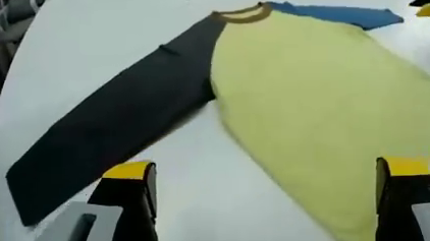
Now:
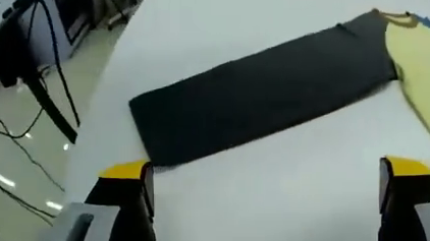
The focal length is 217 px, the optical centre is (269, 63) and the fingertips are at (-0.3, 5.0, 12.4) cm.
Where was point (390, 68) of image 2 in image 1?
[206, 86]
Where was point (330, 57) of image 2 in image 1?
[142, 89]
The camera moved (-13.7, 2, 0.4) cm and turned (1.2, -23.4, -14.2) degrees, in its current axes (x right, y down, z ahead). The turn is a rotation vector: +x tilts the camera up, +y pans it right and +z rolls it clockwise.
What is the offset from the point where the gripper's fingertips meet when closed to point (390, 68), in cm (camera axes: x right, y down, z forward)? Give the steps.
In image 1: (206, 86)
Lens distortion: too large to triangulate
Depth ≈ 25.7 cm
Right of the camera ≈ 16.2 cm
Down from the camera ≈ 0.7 cm
From the fingertips = (right, down, depth) − fingertips = (16.2, 0.7, 25.7) − (-0.3, 5.0, 12.4) = (16.5, -4.3, 13.3) cm
Between the fingers? no
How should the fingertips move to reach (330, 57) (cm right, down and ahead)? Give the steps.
In image 1: (142, 89)
Lens distortion: too large to triangulate
Depth ≈ 27.8 cm
Right of the camera ≈ 8.1 cm
Down from the camera ≈ -0.8 cm
From the fingertips = (right, down, depth) − fingertips = (8.1, -0.8, 27.8) − (-0.3, 5.0, 12.4) = (8.4, -5.8, 15.4) cm
Between the fingers? no
